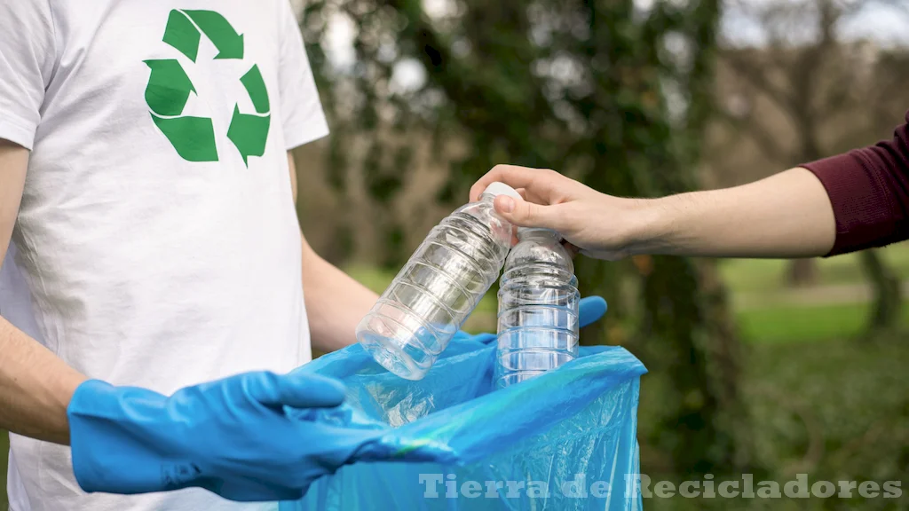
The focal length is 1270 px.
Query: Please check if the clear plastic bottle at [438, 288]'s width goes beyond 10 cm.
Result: nope
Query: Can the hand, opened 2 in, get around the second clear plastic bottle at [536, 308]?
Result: nope
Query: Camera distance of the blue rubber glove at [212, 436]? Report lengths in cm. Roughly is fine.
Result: 89 cm or so.
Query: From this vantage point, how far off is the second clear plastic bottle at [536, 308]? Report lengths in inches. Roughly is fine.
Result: Roughly 44 in from the viewpoint.
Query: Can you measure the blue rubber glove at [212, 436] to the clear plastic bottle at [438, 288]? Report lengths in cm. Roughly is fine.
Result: Close to 33 cm.
